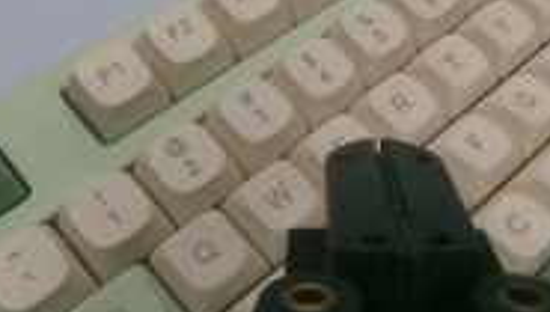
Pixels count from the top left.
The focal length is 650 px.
Operator: Is the surface at (185, 224) or the keyboard @ (509, 37) the nearer one? Reply in plain English.
Robot: Comparing the surface at (185, 224) and the keyboard @ (509, 37), the smaller distance from the camera belongs to the surface at (185, 224).
Operator: Where along the depth axis is the surface at (22, 239), counting from the camera? Reply in plain English.
Robot: In camera coordinates, the surface at (22, 239) has a depth of 12.6 cm.
Operator: what depth is the surface at (105, 310) at
Reply in plain English.
Robot: The camera is separated from the surface at (105, 310) by 12.1 cm.
Operator: Report the depth value at the surface at (486, 28). Reply in plain English.
Robot: The surface at (486, 28) has a depth from the camera of 16.1 cm.
